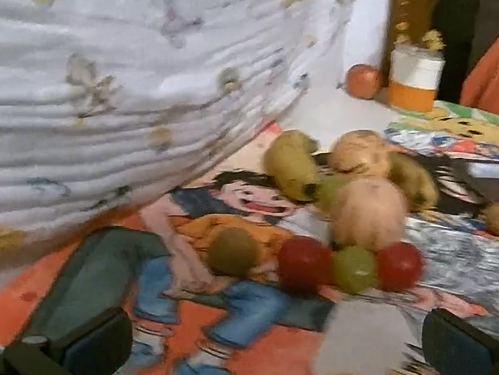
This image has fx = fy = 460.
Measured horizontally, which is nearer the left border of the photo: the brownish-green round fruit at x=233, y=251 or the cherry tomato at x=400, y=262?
the brownish-green round fruit
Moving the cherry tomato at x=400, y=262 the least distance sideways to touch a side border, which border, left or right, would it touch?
right
